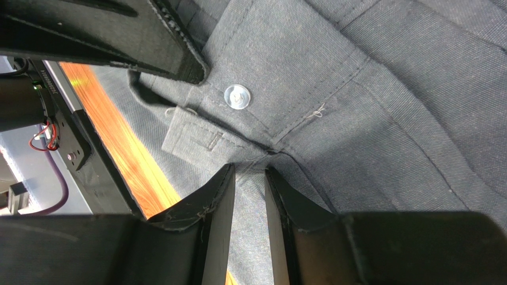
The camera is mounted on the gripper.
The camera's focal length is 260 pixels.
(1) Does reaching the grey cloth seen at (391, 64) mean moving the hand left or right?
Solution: Right
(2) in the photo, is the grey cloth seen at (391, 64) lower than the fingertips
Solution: No
